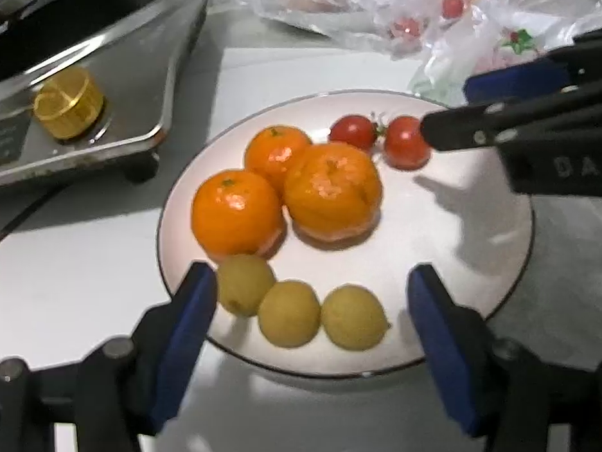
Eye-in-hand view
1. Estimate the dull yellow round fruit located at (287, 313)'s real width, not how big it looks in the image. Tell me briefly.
My estimate is 2.3 cm.
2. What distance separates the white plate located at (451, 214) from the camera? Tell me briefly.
Depth: 18.9 cm.
